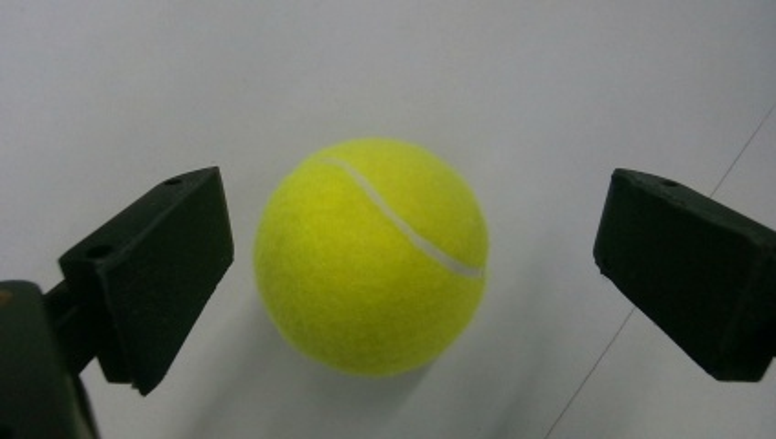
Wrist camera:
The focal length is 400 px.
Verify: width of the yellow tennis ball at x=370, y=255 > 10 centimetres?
no

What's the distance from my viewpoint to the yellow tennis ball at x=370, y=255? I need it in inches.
3.5 inches

